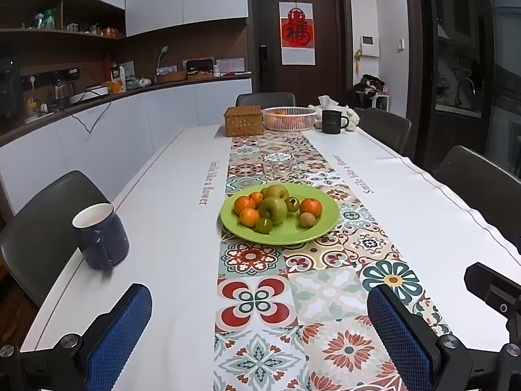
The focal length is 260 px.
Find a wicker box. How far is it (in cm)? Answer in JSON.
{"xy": [242, 121], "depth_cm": 103.3}
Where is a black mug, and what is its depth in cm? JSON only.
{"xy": [332, 126], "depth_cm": 103.6}
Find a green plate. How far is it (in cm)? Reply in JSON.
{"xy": [287, 232], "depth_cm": 44.6}
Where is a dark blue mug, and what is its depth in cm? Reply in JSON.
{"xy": [100, 232], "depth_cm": 34.9}
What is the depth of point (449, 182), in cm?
59.0
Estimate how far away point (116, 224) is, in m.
0.380
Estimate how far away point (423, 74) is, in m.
1.573
